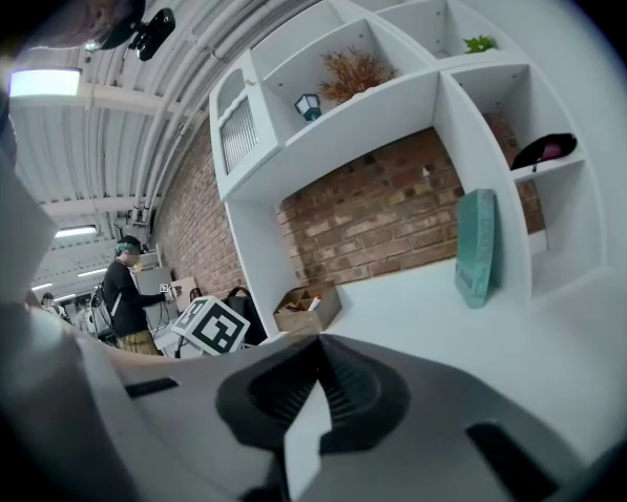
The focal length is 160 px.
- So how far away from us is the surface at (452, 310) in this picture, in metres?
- 0.284 metres
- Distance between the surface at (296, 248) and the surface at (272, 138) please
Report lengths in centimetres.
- 49.2 centimetres
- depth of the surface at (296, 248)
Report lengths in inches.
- 29.8 inches
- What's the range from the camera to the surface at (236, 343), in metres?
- 0.179 metres
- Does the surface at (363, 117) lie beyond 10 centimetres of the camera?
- yes
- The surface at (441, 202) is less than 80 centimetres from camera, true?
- yes
